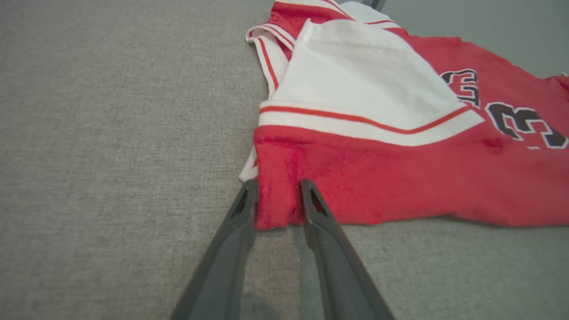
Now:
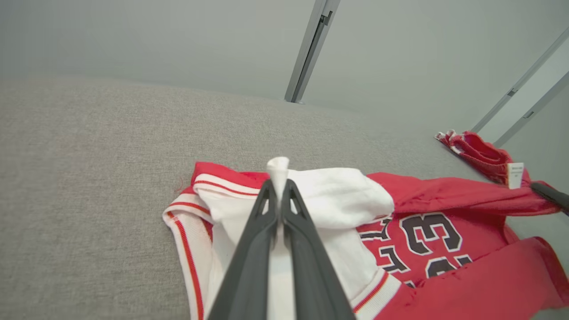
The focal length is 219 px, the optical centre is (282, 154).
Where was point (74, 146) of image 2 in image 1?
[132, 44]
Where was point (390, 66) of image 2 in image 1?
out of view
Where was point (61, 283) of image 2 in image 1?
[126, 193]
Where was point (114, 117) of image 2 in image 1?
[173, 19]
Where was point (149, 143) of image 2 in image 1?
[216, 47]
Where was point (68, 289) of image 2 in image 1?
[135, 201]
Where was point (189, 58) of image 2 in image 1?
out of view
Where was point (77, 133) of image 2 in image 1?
[134, 32]
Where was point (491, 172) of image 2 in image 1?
out of view
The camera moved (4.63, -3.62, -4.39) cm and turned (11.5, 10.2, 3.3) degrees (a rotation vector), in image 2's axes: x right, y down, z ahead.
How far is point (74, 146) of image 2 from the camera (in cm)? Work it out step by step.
In image 1: (132, 44)
Lens distortion: too large to triangulate
Depth ≈ 19.3 cm
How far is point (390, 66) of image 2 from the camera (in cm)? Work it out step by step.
In image 1: out of view, so can't triangulate
Depth ≈ 72.9 cm
